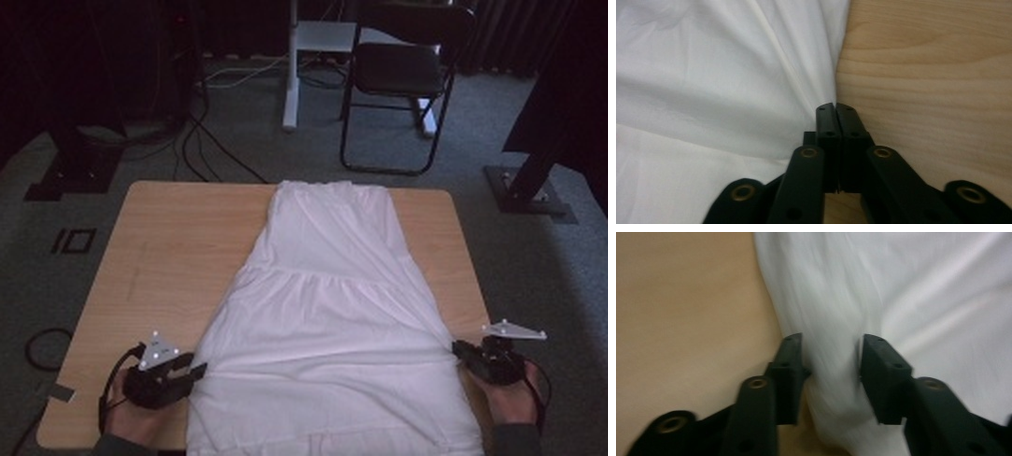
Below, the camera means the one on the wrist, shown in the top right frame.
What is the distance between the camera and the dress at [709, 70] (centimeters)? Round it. 16 cm.
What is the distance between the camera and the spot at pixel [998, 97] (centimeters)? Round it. 12 cm.
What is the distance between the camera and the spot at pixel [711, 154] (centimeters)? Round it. 13 cm.
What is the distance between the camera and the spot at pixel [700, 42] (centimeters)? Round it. 18 cm.
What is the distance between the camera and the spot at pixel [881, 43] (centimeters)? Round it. 14 cm.
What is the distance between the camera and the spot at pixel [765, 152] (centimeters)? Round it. 12 cm.
